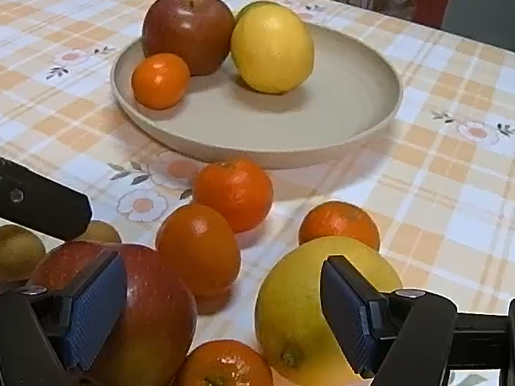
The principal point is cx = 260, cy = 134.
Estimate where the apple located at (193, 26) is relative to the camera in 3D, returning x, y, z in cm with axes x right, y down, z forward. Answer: -2.0, -7.7, 37.4
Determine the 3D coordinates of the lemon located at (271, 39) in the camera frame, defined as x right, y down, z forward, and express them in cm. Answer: 3.1, -6.5, 35.9
